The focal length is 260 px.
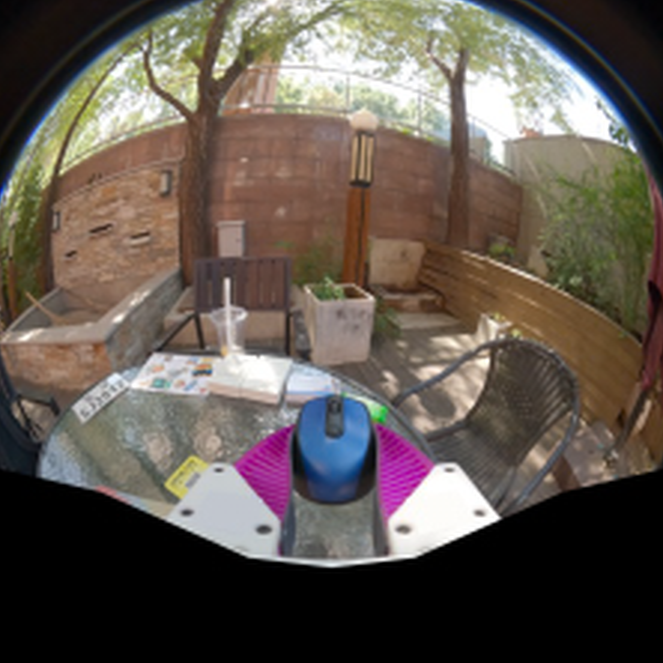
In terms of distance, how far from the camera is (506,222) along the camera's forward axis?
12.458ft

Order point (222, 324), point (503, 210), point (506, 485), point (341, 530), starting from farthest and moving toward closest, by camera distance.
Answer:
point (503, 210) → point (506, 485) → point (222, 324) → point (341, 530)

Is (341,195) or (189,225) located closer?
(189,225)

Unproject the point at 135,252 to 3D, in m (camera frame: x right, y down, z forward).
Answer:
(-2.466, -0.995, 2.476)

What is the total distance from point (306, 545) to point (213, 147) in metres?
3.64

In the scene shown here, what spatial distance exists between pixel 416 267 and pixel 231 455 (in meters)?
3.67

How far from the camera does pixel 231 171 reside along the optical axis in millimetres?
2613

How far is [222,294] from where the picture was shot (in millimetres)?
1150

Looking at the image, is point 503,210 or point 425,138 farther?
point 503,210

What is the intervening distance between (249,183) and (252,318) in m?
1.83

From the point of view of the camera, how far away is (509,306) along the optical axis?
214.5 centimetres

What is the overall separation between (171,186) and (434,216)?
12.065 feet

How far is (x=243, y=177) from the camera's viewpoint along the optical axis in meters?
2.70

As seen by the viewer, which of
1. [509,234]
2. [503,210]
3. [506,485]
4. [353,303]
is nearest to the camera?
[506,485]

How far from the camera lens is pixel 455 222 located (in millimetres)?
2877

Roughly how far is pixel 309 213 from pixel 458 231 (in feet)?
6.35

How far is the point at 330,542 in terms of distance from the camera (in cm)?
24.6

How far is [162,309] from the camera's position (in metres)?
2.21

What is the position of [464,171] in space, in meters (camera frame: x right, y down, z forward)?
(1.713, -2.059, 2.564)

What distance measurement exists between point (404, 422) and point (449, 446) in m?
0.54

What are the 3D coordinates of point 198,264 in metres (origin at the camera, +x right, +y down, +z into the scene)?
(-0.626, -0.316, 1.090)

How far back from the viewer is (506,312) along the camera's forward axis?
2195 mm
